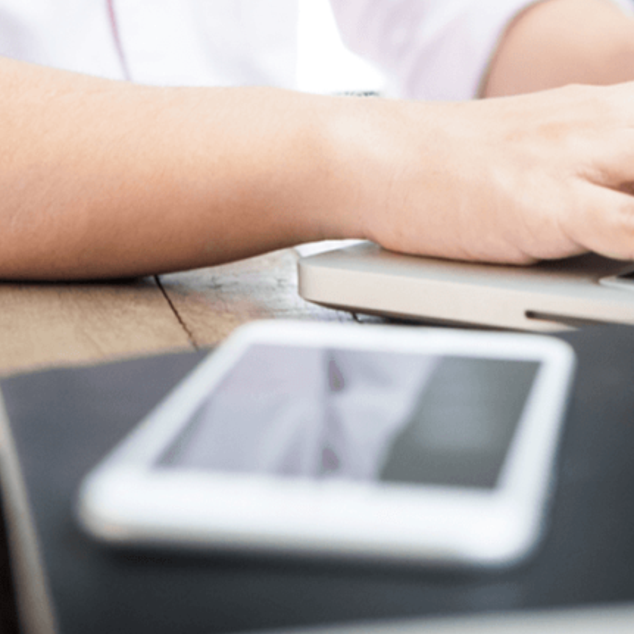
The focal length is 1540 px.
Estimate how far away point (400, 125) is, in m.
0.44
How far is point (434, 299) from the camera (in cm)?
39.1
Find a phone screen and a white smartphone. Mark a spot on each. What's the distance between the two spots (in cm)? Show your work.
Phone screen: at (358, 417), depth ≈ 27.8 cm
White smartphone: at (343, 447), depth ≈ 26.5 cm
Difference in the image plane ≈ 0.3 cm
Depth difference = 27.8 - 26.5 = 1.3 cm
Straight-line distance = √(difference in the image plane² + depth difference²) = √(0.3² + 1.3²) = 1.3 cm
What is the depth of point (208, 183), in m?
0.44
